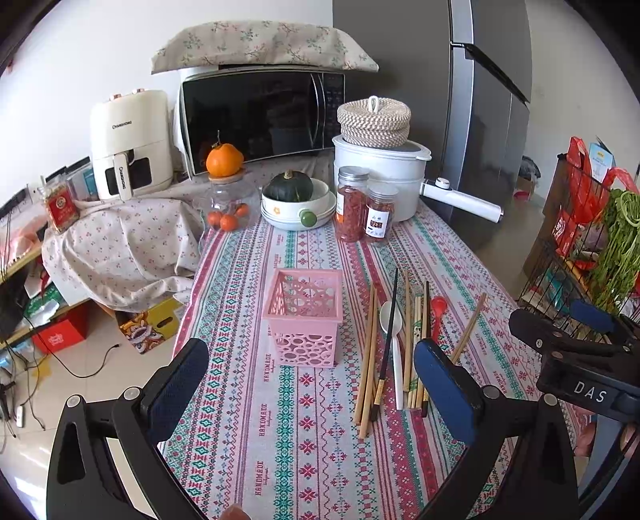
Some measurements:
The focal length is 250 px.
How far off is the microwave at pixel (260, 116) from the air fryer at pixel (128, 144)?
It comes to 34.6 cm.
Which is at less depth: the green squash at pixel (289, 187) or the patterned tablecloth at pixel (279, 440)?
It's the patterned tablecloth.
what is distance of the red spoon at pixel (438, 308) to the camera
I'd estimate 35.2 cm.
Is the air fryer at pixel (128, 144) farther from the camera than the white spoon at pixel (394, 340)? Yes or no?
Yes
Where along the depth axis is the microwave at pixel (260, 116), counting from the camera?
It's roughly 52.3 cm from the lens.
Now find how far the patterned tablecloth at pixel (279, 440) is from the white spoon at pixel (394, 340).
Somewhere around 19.0 cm.
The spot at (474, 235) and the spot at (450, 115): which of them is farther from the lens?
I think the spot at (474, 235).
